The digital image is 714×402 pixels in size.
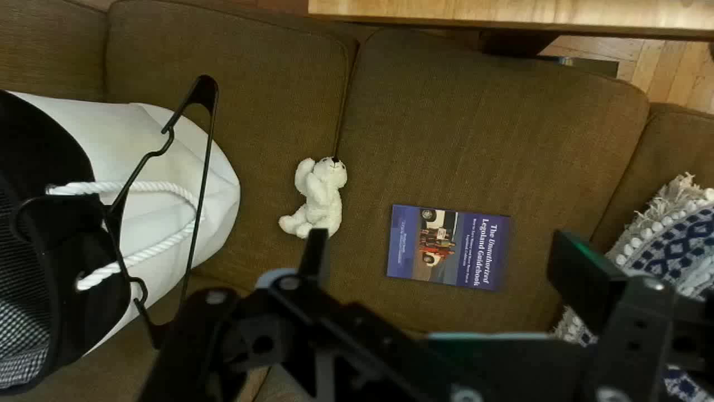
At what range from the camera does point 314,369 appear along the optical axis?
0.328 feet

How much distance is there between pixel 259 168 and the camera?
2.865 feet

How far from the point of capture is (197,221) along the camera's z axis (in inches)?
27.50

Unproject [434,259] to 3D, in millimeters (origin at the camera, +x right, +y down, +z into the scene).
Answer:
(155, 118, 845)

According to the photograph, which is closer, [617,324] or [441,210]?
[617,324]

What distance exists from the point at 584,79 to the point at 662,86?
10.22 inches

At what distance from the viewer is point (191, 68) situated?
2.820 feet

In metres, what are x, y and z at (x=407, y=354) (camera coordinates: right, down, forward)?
(0.010, 0.030, 0.081)

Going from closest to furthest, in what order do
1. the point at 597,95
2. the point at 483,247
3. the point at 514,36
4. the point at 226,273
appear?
the point at 514,36 → the point at 597,95 → the point at 483,247 → the point at 226,273

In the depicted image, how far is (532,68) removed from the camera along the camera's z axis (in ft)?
2.404

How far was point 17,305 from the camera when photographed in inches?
24.20

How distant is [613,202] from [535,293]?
0.224 m

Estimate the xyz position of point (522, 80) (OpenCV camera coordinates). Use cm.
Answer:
(29.5, -22.2, 74.0)

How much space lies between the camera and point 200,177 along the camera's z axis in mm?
771

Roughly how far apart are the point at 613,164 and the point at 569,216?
0.118 metres

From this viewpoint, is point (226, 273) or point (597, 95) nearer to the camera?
point (597, 95)

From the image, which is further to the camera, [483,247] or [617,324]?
[483,247]

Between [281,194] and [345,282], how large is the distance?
0.238 m

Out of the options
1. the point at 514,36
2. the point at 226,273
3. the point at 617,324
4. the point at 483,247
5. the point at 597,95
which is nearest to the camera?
the point at 617,324

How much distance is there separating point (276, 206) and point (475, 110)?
1.483 ft

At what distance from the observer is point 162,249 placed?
2.034ft

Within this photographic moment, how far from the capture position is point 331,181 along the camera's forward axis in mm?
816

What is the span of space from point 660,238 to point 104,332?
846 millimetres
